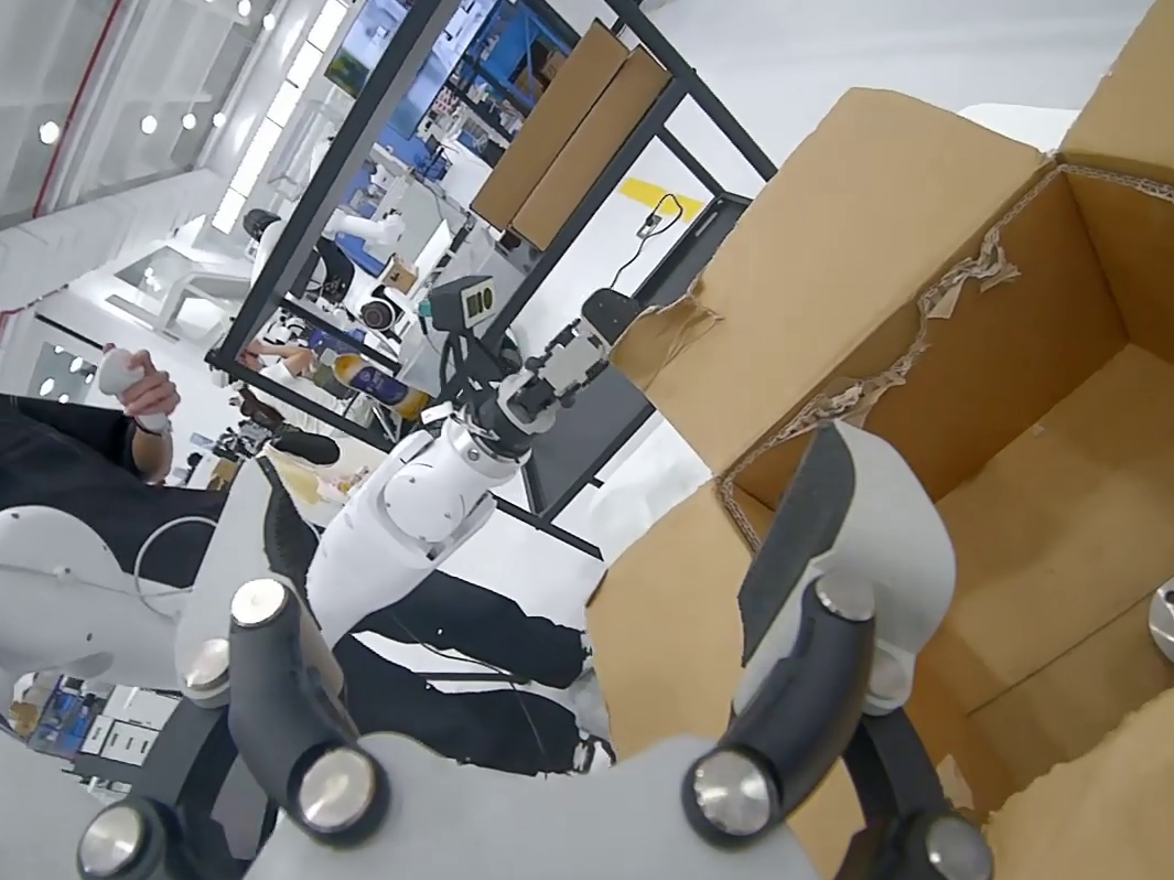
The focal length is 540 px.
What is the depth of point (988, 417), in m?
0.323
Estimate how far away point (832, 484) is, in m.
0.086
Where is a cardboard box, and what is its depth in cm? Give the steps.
Location: (600, 54)
Opposite edges: (486, 221), (613, 35)
Span in the image = √((613 − 486)² + (221 − 35)²) = 225 px
Real span ≈ 31.4 cm
Distance = focal length × real span ÷ span in the image = 540 × 31.4 ÷ 225 = 75.4 cm
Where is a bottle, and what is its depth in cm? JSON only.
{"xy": [375, 382], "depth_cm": 93.8}
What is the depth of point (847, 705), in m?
0.065
